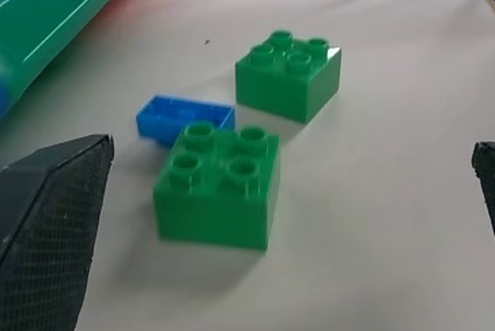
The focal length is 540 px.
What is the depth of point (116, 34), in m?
0.293
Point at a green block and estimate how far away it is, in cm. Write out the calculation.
Pixel: (216, 188)
Opposite edges: (159, 177), (276, 190)
Size in the image = √((276 - 159)² + (190 - 177)²) = 118 px
Physical size ≈ 3.5 cm
Distance from the camera = focal length · physical size / size in the image = 540 · 3.5 / 118 = 16.0 cm
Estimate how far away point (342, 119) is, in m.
0.220
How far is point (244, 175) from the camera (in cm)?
15.9
